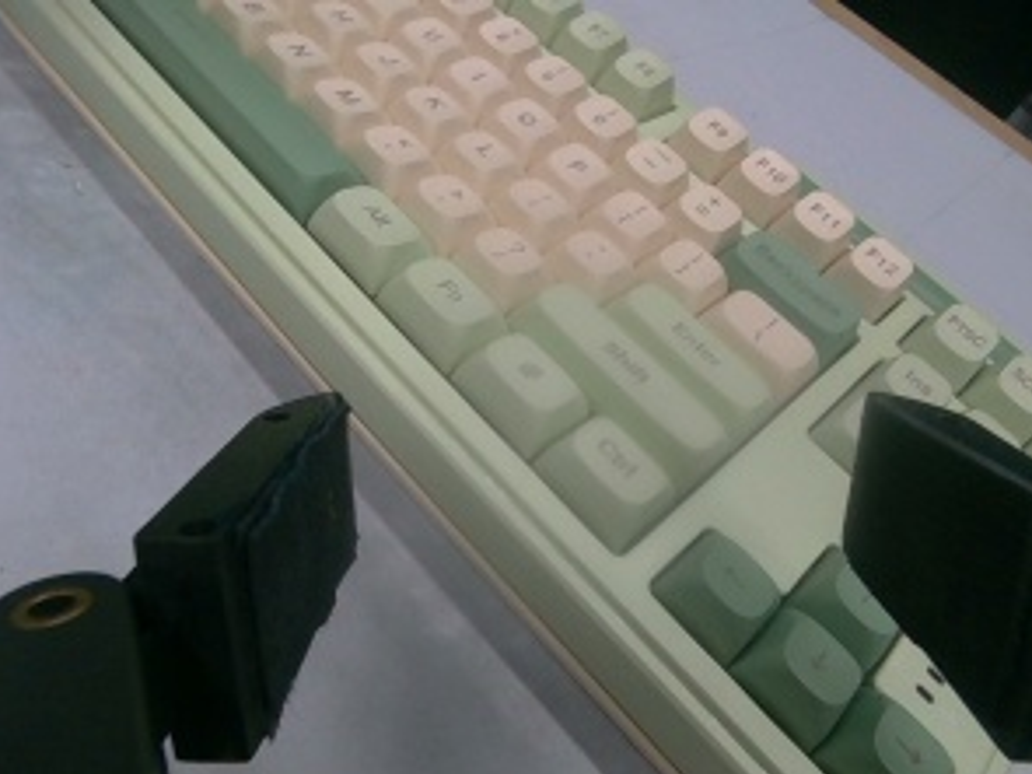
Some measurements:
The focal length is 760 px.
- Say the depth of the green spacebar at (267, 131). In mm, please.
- 162 millimeters
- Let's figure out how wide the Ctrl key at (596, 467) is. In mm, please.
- 21 millimeters
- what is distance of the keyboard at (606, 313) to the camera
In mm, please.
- 165 millimeters
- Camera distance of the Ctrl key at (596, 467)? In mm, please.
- 136 millimeters
